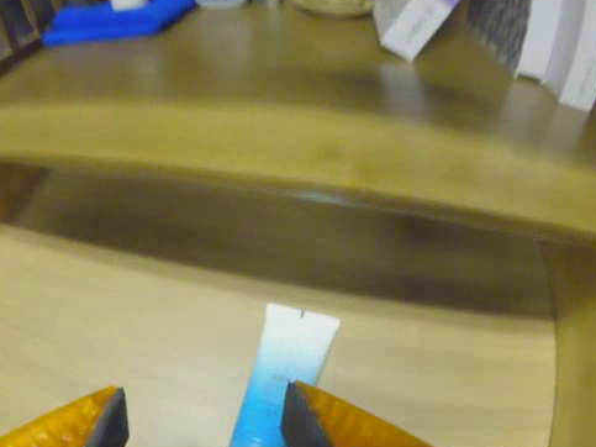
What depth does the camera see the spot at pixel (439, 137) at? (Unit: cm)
20.6 cm
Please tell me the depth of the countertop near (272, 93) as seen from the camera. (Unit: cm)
23.1 cm
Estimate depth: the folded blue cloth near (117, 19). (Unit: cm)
30.7 cm
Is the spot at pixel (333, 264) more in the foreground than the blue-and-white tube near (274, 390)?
nope
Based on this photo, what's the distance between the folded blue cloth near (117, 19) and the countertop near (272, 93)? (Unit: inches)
8.6 in
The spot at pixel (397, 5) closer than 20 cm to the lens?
nope
